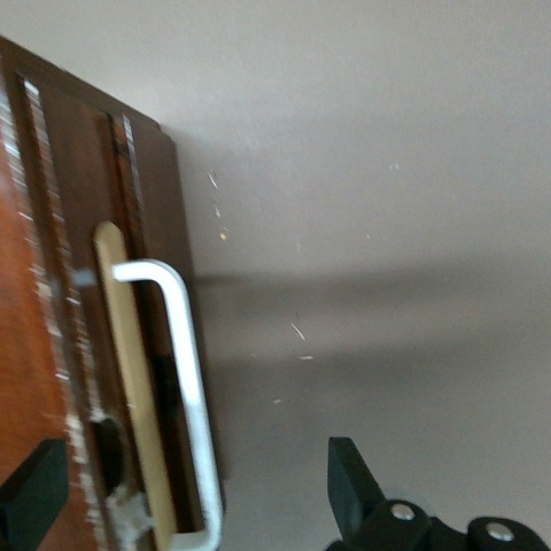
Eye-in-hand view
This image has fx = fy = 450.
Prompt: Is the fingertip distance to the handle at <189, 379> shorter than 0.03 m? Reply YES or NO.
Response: NO.

